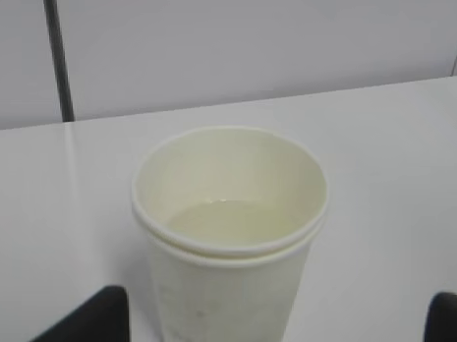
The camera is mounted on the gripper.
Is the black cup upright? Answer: The cup is white, not black, and it is upright.
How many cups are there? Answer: One cup.
How much more forward travel do the fingers need to be level with the cup at (229, 255)? No need to be exact. Answer: 0.03 m
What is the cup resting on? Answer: The cup is on a flat white surface.
